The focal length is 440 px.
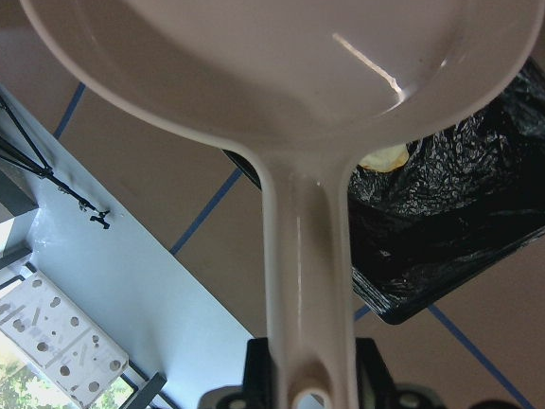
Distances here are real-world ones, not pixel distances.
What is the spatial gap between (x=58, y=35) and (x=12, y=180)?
2014 millimetres

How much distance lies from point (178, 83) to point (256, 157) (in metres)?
0.076

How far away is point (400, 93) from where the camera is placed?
216 mm

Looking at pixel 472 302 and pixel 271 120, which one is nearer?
pixel 271 120

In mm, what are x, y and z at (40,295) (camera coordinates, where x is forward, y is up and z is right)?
(1973, -411, -1044)

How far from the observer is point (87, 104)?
0.608 meters

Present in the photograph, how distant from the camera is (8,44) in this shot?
618 millimetres

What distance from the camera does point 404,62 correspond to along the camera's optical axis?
216 millimetres

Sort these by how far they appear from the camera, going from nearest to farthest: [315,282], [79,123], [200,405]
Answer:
[200,405] → [315,282] → [79,123]

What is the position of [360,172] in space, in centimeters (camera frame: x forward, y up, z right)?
(48.8, 3.5, 9.7)

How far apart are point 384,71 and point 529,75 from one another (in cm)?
24.1

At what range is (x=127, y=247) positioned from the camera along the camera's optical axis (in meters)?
1.753

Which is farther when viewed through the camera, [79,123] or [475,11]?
[79,123]

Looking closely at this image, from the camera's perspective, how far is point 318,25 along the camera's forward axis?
0.214 meters

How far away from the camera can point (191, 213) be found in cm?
61.1

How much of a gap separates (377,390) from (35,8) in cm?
17.4

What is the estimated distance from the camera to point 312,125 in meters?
0.213

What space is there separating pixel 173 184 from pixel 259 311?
21.7 centimetres

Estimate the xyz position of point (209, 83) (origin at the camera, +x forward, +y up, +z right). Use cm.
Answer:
(21.2, 5.8, -3.0)

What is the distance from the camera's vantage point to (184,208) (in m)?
0.611

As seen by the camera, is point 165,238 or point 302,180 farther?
point 165,238

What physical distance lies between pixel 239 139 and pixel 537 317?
1.545ft

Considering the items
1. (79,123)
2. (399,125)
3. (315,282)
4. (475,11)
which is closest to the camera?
(315,282)
